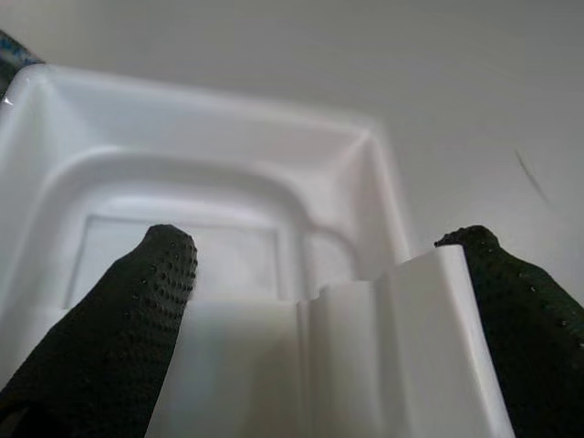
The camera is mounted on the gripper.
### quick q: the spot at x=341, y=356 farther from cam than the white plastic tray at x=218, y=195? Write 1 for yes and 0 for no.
0

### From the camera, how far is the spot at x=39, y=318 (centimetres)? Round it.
Approximately 9 cm

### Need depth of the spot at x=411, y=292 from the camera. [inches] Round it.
Approximately 3 in

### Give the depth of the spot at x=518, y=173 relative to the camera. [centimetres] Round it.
Approximately 16 cm

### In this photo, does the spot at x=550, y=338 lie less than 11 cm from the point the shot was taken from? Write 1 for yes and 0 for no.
1

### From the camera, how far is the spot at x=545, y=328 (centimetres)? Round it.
Approximately 6 cm

